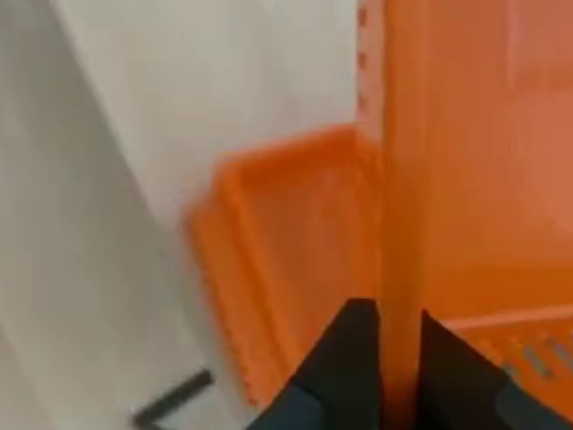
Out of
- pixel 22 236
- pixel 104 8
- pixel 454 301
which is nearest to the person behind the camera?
pixel 454 301

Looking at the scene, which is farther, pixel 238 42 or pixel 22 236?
pixel 22 236

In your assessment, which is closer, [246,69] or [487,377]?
[487,377]

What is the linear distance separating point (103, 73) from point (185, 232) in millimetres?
71

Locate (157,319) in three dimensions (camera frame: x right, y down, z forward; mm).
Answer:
(-82, 67, 407)

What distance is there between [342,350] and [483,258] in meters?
0.120

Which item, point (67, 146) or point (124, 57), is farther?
point (67, 146)

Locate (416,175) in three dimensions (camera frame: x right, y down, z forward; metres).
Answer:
(0.015, -0.005, 0.074)

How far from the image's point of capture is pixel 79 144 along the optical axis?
1.277ft

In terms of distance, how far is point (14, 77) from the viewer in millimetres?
371

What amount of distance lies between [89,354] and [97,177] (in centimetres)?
10.7

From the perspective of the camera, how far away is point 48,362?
363 mm

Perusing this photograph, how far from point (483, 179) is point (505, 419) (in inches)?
5.10

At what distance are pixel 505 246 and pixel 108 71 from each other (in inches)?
6.49

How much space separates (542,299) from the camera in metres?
0.196

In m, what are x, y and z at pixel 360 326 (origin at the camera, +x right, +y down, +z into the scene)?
(0.011, 0.016, 0.090)

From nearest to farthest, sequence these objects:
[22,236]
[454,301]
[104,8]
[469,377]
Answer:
[469,377]
[454,301]
[104,8]
[22,236]

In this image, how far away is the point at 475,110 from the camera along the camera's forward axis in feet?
0.587

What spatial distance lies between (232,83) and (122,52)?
5.3 cm

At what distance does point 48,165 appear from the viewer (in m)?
0.376

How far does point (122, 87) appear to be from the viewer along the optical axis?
0.841ft

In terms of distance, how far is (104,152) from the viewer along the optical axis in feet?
1.308

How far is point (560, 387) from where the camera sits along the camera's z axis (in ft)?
0.563
